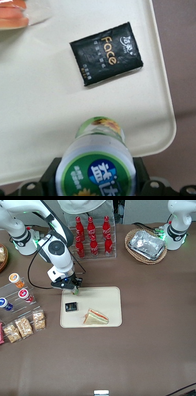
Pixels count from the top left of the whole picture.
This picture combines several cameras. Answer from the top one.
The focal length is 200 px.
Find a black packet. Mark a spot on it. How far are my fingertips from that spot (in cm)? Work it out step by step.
Where the fingertips would meet: pixel (99, 165), depth ≈ 15.5 cm
Black packet: pixel (105, 54), depth ≈ 22.6 cm
Ahead = object depth − fingertip depth = 22.6 − 15.5 = 7.1 cm
Right of the fingertips ≈ 0.2 cm
Down from the fingertips ≈ -10.1 cm
Distance = √(ahead² + right² + down²) = √(7.1² + 0.2² + (-10.1)²) = 12.3 cm
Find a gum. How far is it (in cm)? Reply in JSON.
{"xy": [94, 179], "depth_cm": 12.7}
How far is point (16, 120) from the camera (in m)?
0.265
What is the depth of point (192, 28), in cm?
25.0
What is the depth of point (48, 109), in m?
0.263
